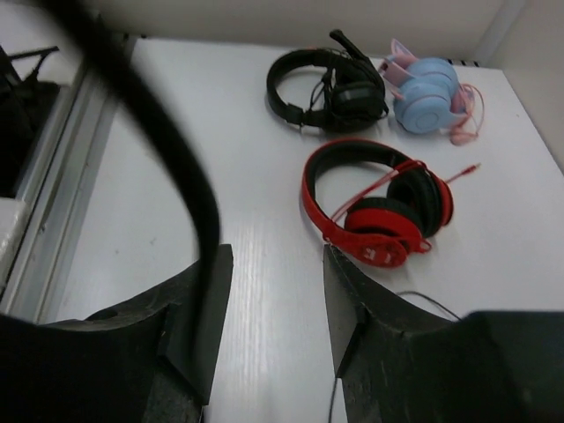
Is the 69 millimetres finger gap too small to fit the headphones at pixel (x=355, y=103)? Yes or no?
Yes.
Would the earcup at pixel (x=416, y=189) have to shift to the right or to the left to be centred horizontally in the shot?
Left.
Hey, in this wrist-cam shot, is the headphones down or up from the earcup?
Up.
